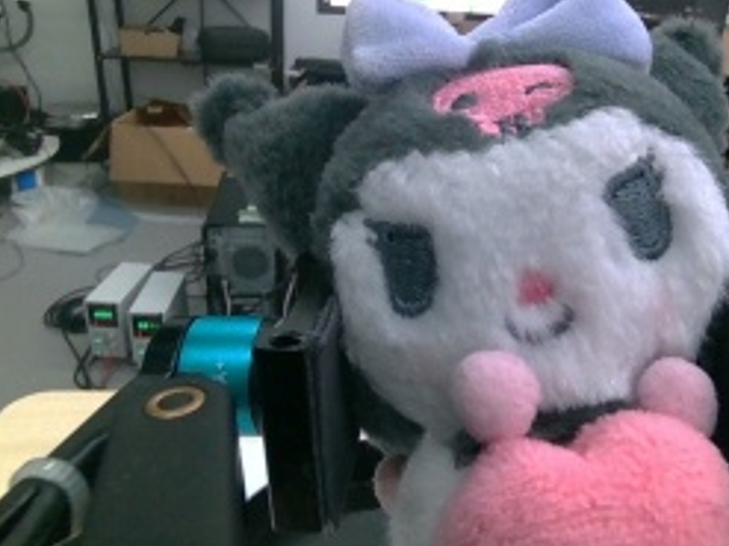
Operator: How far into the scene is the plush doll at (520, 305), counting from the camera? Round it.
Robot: 7 cm
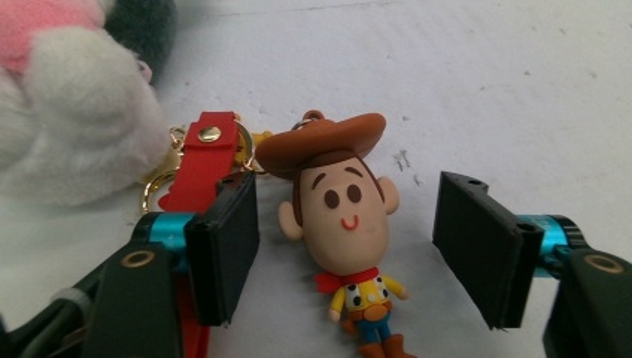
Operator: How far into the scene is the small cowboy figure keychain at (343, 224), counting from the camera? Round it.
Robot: 9 cm
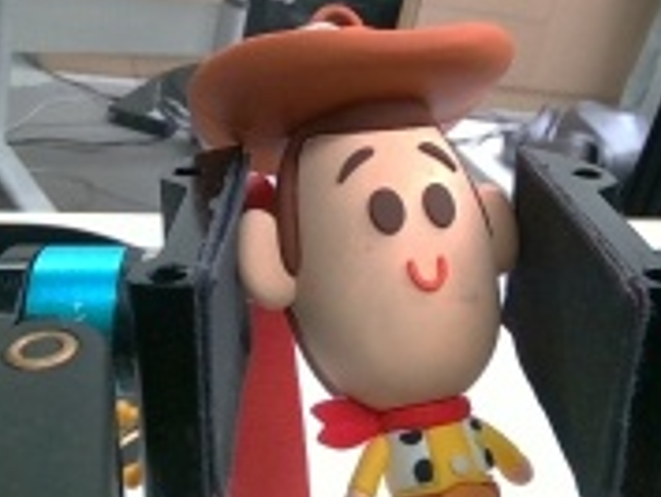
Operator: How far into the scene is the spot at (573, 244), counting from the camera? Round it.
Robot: 9 cm
